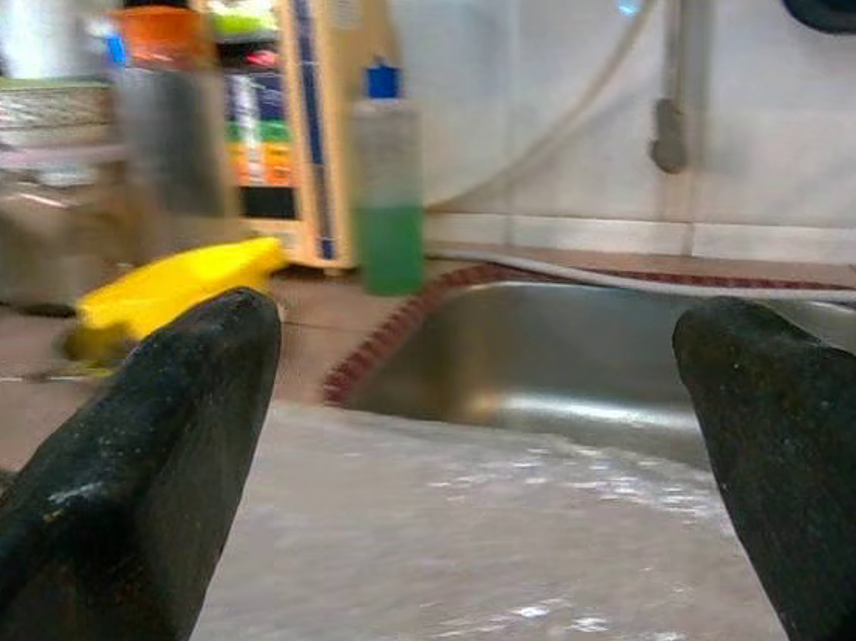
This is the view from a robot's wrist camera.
### What does the soap bottle measure across?
53 mm

### Okay, and how long is the soap bottle?
200 mm

